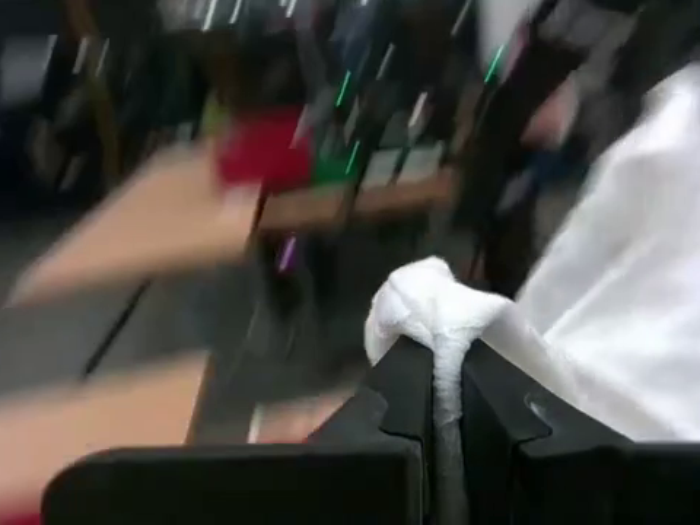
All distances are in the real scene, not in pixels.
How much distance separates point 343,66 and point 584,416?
2.753 meters

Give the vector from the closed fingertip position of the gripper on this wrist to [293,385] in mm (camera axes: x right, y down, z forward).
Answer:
(-257, 512, 1953)

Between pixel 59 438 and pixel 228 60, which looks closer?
pixel 59 438

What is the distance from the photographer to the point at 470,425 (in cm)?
7.6

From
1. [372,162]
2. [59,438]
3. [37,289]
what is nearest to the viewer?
[59,438]

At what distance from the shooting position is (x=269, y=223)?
2.094m

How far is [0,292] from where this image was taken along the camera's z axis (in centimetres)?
326.1

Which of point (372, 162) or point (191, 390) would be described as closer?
point (191, 390)

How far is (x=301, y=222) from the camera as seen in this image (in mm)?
2081

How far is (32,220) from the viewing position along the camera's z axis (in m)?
3.632

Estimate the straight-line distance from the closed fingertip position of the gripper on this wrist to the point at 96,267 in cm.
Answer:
186.7

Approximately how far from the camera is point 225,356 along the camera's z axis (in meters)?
2.353

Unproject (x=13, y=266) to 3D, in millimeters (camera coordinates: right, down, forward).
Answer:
(-2308, 26, 3458)

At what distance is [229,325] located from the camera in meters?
2.618

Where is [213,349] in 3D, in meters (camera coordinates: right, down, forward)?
(-0.678, 0.437, 2.440)

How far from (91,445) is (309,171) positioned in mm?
1611

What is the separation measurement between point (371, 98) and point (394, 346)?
8.421 ft

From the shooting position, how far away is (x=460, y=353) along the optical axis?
8.7cm

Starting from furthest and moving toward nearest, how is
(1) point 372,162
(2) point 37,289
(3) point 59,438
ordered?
1. (1) point 372,162
2. (2) point 37,289
3. (3) point 59,438

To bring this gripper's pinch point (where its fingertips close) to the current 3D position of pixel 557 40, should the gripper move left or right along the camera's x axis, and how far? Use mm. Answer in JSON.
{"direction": "right", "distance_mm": 121}

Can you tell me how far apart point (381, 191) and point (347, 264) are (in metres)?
0.467

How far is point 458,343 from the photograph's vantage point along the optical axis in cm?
9.0

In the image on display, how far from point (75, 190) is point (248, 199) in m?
2.068

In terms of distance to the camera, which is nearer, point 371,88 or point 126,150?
point 371,88

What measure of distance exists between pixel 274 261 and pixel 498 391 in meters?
2.360

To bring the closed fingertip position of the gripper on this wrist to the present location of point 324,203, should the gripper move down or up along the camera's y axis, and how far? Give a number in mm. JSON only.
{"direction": "up", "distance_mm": 285}

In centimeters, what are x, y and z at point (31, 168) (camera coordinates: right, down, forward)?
(-222.2, -65.9, 350.8)
